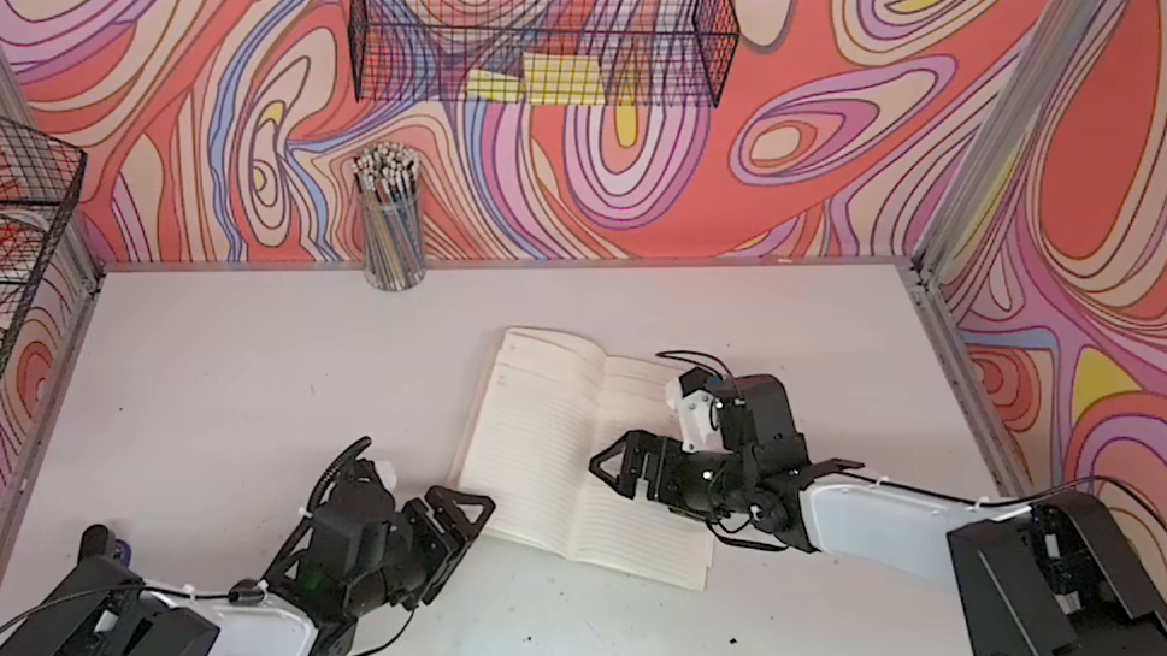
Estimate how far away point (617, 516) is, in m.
0.954
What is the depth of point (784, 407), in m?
0.766
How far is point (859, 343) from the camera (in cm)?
114.3
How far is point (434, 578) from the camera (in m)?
0.819
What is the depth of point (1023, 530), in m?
0.536
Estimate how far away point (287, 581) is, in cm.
73.9
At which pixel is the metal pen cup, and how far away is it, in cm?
(389, 193), 107.7 cm
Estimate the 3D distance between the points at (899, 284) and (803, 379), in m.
0.243
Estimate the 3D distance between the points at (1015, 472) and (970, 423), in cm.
7.9
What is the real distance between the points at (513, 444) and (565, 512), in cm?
9.5
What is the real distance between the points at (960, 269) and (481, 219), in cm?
66.0
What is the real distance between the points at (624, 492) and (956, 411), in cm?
50.6
